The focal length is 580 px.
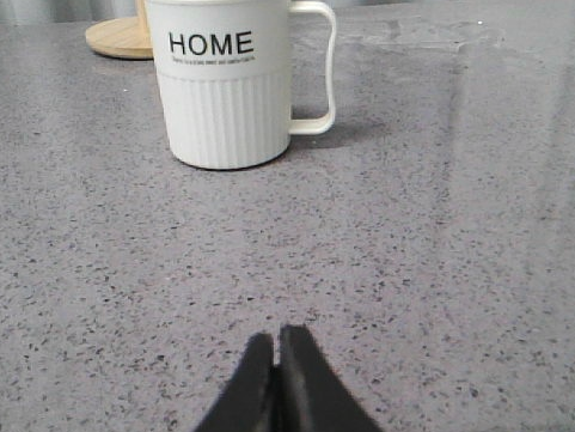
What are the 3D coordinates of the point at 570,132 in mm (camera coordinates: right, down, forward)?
(173, -51, 361)

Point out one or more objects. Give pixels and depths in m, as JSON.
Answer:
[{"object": "wooden stand", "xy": [123, 30], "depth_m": 0.598}]

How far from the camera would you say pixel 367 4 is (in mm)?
733

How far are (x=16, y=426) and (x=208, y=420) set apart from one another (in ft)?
0.410

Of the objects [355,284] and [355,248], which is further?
[355,248]

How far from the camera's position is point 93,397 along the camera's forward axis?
18.7 centimetres

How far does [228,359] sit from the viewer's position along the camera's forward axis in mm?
200

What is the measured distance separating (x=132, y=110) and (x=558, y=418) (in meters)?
0.349

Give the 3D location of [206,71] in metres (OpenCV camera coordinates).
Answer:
(-0.042, -0.074, 0.299)

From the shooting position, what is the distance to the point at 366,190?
0.305 metres

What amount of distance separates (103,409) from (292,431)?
11.5 centimetres

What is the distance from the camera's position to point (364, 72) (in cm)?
48.9

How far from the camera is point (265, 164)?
33.8 cm

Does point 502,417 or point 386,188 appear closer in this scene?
point 502,417

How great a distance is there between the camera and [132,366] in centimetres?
19.9

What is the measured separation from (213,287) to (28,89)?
1.118 feet

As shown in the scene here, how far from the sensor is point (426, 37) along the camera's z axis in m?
0.579

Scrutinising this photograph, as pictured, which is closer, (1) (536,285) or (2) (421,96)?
(1) (536,285)
